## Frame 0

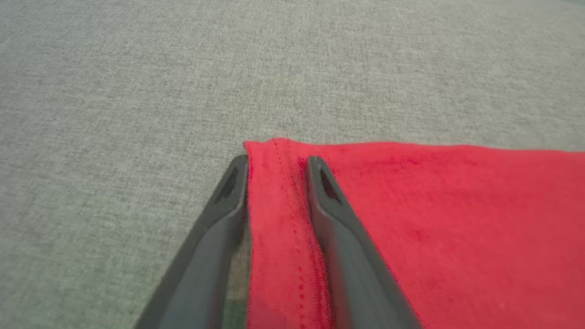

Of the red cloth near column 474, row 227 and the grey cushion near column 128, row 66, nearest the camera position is the red cloth.
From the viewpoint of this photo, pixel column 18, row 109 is 10.9 cm away.
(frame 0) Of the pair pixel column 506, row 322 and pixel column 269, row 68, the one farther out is pixel column 269, row 68.
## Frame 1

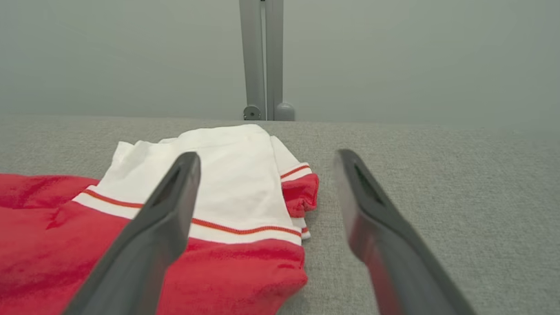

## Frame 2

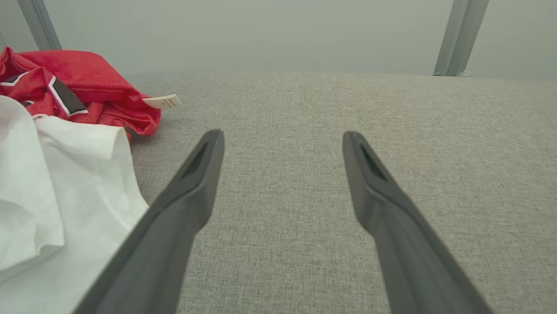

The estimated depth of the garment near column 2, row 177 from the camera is 16.1 cm.
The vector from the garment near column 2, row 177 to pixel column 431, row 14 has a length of 74.0 cm.
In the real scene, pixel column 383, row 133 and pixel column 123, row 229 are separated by 23.7 cm, point to point.
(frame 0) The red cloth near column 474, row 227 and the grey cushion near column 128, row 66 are 15.8 cm apart.
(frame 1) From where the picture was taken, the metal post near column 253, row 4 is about 57.6 cm away.
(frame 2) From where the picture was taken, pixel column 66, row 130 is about 18.7 cm away.
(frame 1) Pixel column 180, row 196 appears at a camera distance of 8.8 cm.
